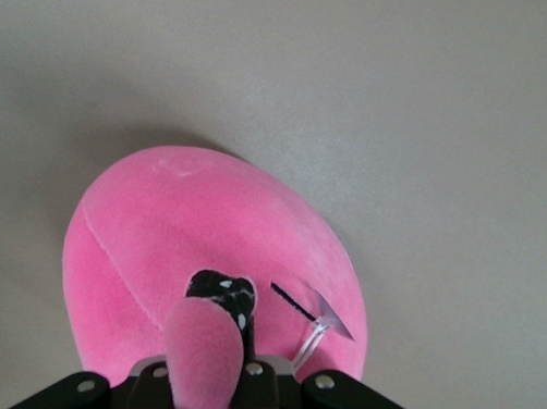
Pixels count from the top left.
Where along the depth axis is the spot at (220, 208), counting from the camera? 7.6 in.
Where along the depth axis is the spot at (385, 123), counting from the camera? 11.4 in.
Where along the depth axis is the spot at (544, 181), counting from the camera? 12.3 in.
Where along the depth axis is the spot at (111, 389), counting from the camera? 4.5 in.
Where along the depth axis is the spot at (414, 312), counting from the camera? 12.6 in.
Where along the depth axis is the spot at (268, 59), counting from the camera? 10.7 in.
